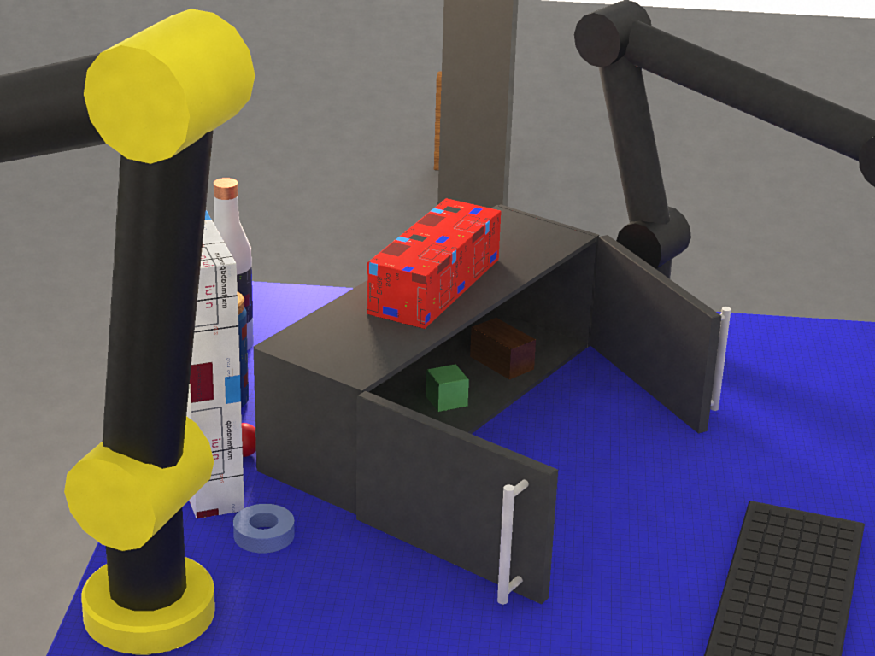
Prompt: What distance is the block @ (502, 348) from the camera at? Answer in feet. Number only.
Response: 7.0

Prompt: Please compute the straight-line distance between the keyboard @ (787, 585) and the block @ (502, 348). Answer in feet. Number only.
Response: 1.7

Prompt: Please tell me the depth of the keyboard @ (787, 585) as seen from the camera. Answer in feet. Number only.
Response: 5.8

